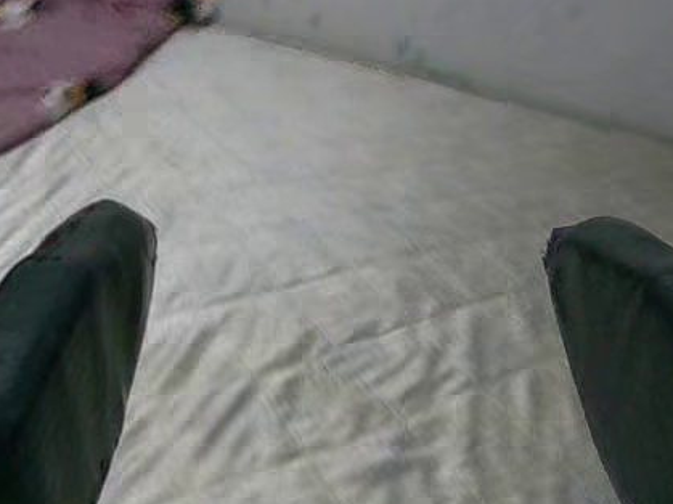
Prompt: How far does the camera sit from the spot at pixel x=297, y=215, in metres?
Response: Its depth is about 0.764m.

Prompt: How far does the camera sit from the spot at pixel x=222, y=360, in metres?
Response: Its depth is about 0.558m.

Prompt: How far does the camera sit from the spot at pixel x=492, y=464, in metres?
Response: Its depth is about 0.533m.

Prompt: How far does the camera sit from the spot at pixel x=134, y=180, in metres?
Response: Its depth is about 0.757m.

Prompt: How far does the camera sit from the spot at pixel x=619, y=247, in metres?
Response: Its depth is about 0.087m.

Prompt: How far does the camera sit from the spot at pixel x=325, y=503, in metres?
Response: Its depth is about 0.472m.

